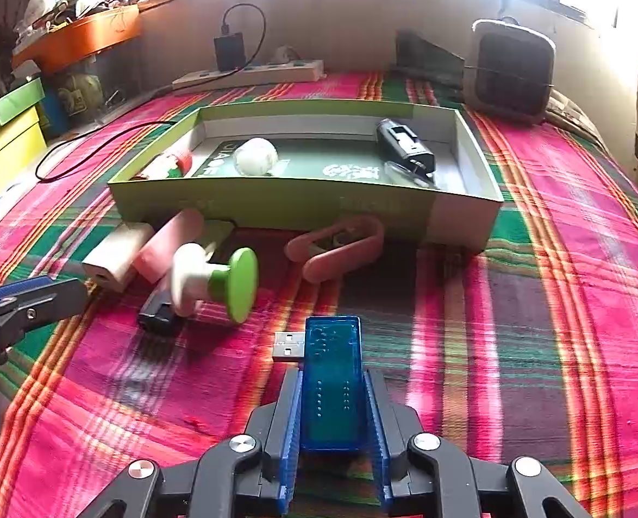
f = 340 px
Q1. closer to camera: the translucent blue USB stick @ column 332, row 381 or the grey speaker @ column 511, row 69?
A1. Between the translucent blue USB stick @ column 332, row 381 and the grey speaker @ column 511, row 69, the one that comes first in depth is the translucent blue USB stick.

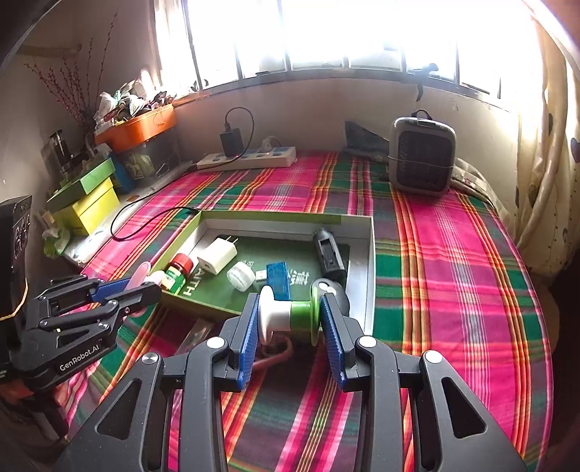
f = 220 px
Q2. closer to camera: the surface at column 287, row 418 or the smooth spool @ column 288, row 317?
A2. Between the surface at column 287, row 418 and the smooth spool @ column 288, row 317, the one that comes first in depth is the smooth spool @ column 288, row 317.

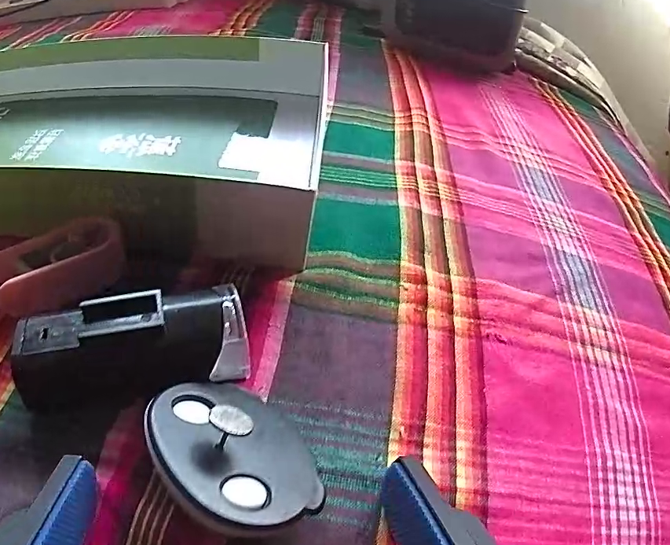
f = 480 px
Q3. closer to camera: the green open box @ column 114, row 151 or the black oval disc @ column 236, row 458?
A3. Between the green open box @ column 114, row 151 and the black oval disc @ column 236, row 458, the one that comes first in depth is the black oval disc.

